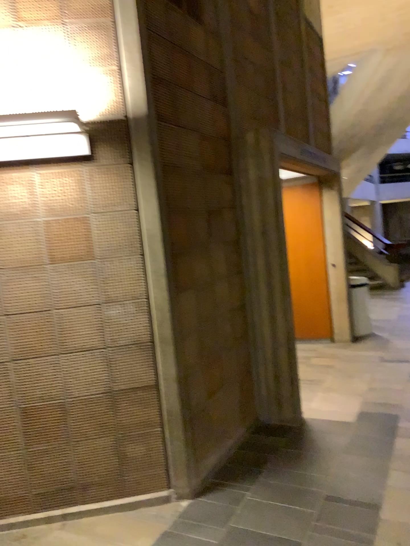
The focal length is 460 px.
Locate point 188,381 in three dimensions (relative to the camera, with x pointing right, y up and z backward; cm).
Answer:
(-10, -69, -273)

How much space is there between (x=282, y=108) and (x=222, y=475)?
338 cm

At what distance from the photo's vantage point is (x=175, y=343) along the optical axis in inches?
102

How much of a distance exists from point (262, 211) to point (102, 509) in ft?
7.30

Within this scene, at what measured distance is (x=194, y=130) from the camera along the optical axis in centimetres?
296

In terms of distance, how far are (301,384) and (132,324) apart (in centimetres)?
233

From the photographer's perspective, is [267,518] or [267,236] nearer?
[267,518]

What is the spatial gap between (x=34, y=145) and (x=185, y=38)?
126 centimetres

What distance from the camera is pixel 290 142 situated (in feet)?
12.9

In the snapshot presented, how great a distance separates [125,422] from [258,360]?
1.32m

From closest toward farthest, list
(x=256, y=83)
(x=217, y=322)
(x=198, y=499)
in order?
1. (x=198, y=499)
2. (x=217, y=322)
3. (x=256, y=83)

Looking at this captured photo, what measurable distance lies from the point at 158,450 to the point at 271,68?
139 inches

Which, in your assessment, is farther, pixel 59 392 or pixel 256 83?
pixel 256 83

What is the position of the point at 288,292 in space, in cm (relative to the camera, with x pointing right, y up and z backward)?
(66, -20, -356)

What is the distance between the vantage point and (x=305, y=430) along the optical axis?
133 inches

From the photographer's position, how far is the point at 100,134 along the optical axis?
2.49m

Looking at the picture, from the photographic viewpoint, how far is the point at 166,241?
2568 millimetres

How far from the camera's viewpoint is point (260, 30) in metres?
4.14

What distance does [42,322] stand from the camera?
2.51 metres

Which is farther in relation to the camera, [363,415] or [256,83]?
[256,83]

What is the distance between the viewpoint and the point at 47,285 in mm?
2506

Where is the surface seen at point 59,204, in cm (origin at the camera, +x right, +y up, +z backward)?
(-79, 34, -248)

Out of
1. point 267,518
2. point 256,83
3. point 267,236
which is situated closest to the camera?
point 267,518
